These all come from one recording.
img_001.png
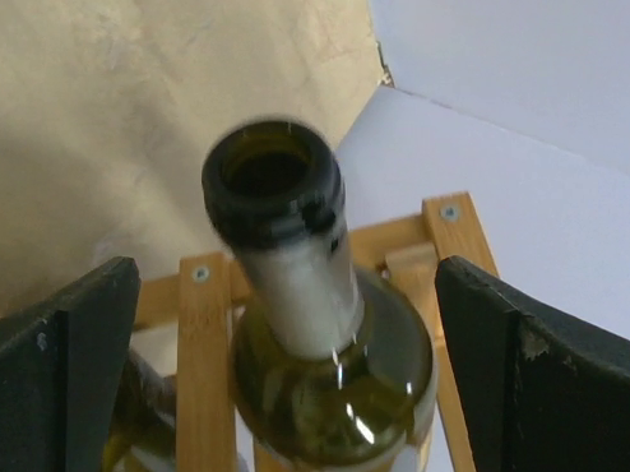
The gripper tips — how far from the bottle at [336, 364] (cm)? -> roughly 3.9 cm
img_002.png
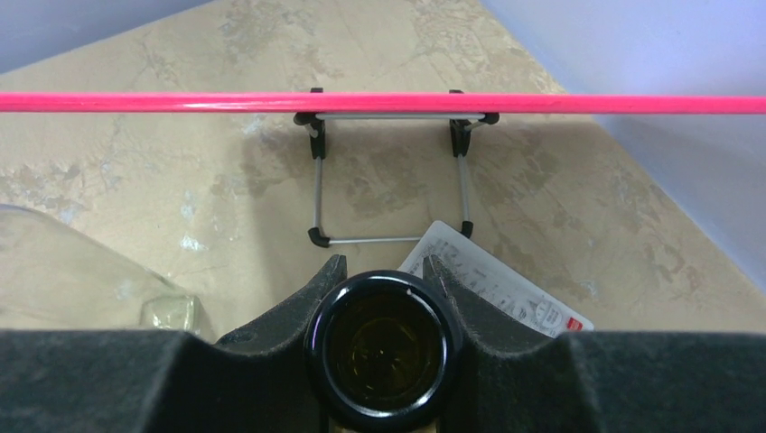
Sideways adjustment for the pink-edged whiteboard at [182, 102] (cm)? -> From here, 6.7 cm to the left.
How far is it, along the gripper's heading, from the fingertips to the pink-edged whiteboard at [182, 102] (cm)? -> The pink-edged whiteboard at [182, 102]: 2.9 cm.
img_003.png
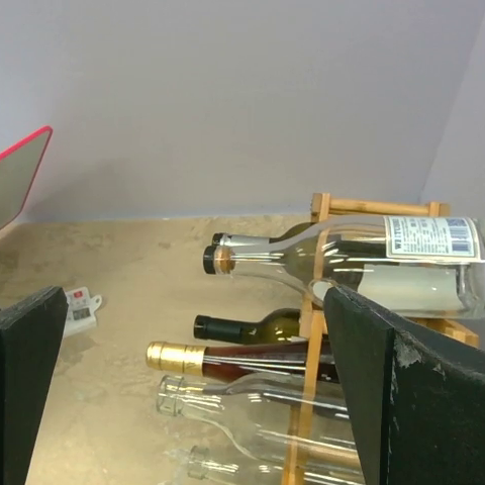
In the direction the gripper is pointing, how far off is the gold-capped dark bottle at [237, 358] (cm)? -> Still 10.0 cm.
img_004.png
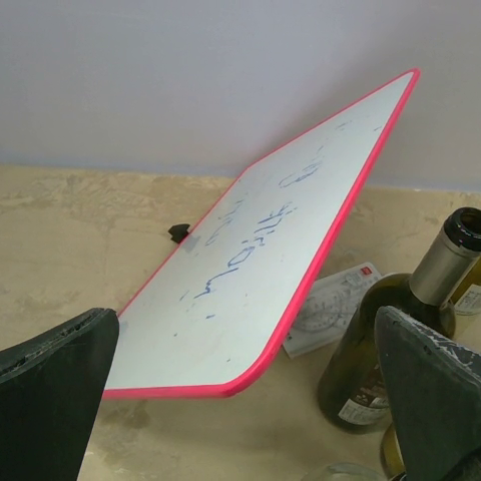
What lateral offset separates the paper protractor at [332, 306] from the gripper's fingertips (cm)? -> About 9.0 cm to the right.
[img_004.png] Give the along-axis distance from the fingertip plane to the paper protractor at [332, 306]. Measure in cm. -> 22.7 cm ahead.
